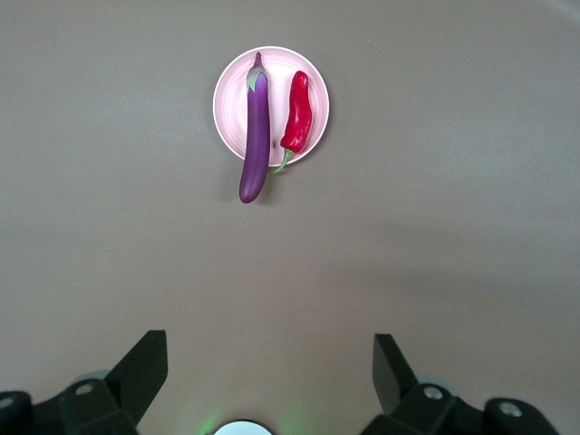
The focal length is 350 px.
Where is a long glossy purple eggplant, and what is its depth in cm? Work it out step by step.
Position in the image: (255, 171)
Edges: (252, 200), (261, 63)
Size in the image = sqrt((261 - 252)^2 + (200 - 63)^2) = 137 px
Physical size: about 22.9 cm
Distance from the camera = focal length * physical size / size in the image = 350 * 22.9 / 137 = 58.5 cm
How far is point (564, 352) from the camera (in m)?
0.676
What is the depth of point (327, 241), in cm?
65.8
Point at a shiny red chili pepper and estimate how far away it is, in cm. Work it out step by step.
Position in the image: (299, 124)
Edges: (288, 159), (307, 76)
Size in the image = sqrt((307 - 288)^2 + (159 - 76)^2) = 85 px
Physical size: about 14.0 cm
Distance from the camera = focal length * physical size / size in the image = 350 * 14.0 / 85 = 57.6 cm
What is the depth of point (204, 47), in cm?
60.9
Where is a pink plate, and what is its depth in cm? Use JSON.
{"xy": [283, 62], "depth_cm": 60.1}
